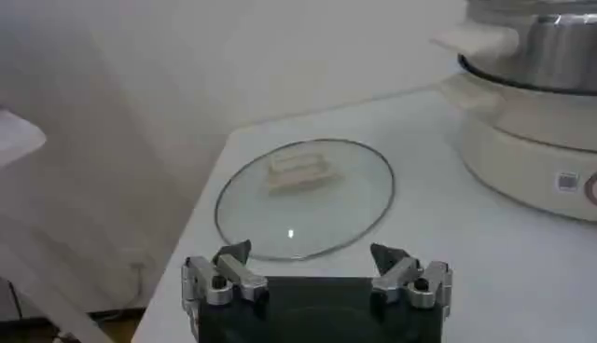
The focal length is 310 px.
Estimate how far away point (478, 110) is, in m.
0.319
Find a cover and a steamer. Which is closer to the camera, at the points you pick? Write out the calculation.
Cover: at (305, 198), depth ≈ 46.9 cm
Steamer: at (536, 64), depth ≈ 26.8 cm
Comparison: 26.8 < 46.9
Closer: steamer
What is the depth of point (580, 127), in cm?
27.1
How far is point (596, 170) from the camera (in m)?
0.284
